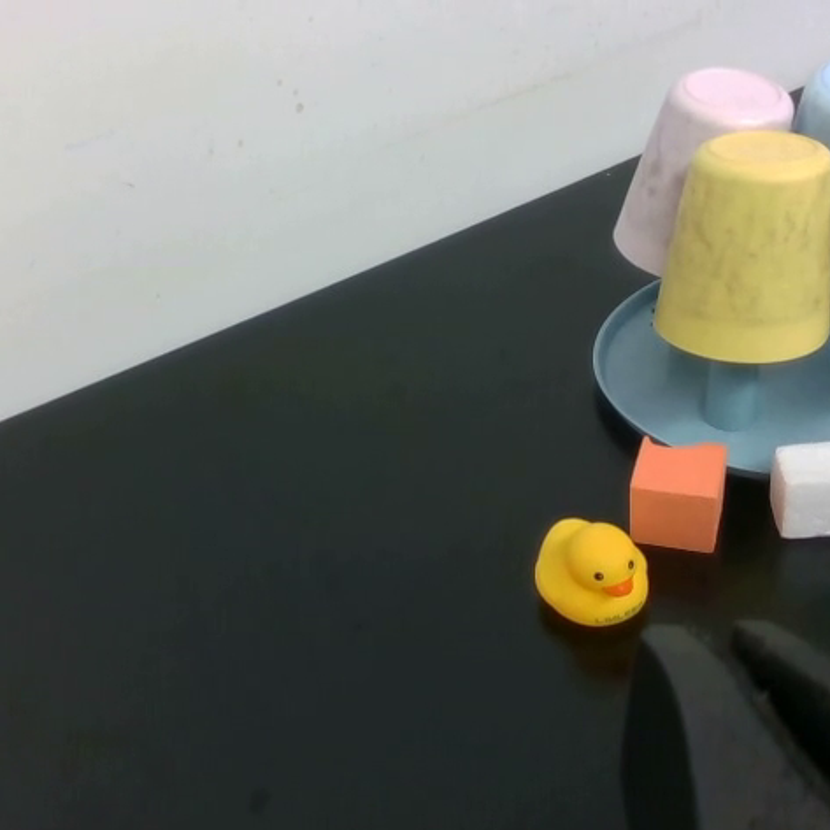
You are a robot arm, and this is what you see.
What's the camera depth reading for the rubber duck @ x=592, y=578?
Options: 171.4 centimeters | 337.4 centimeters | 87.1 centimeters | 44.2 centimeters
44.2 centimeters

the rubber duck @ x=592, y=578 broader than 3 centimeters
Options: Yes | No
Yes

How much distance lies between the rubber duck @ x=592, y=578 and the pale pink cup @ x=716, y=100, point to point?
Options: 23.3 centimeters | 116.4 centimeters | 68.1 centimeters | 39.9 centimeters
23.3 centimeters

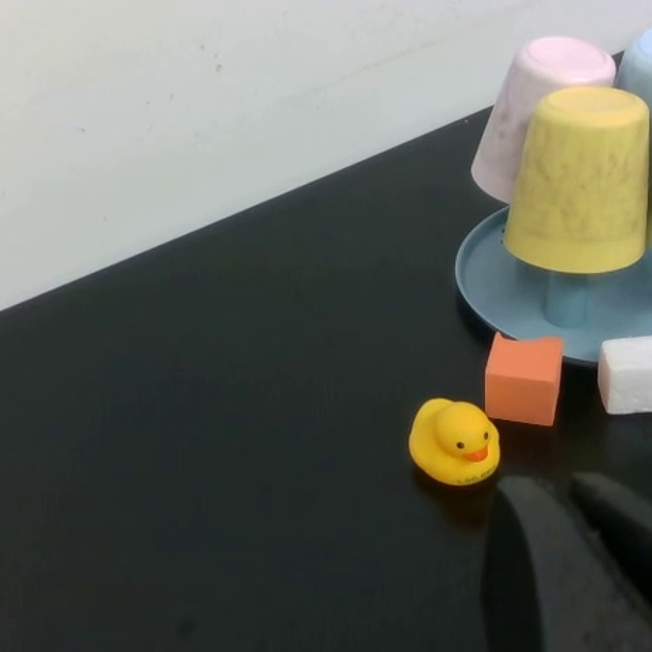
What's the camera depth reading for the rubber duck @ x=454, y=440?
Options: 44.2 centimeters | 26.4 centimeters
44.2 centimeters

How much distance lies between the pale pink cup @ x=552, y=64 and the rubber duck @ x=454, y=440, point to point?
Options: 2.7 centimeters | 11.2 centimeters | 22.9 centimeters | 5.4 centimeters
22.9 centimeters

